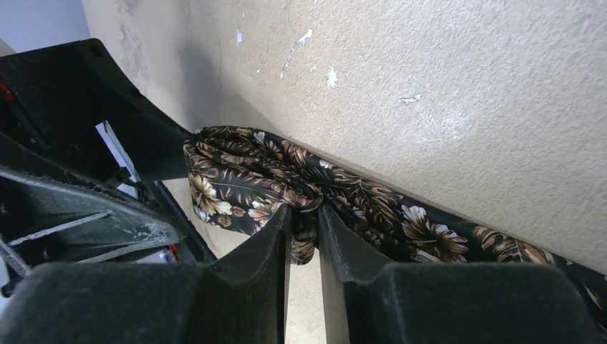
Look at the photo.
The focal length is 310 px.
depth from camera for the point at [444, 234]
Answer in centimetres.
10.2 centimeters.
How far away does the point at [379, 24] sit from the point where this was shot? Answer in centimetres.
10.2 centimeters.
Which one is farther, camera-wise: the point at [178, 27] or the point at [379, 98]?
The point at [178, 27].
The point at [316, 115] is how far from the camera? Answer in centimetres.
13.9 centimeters.
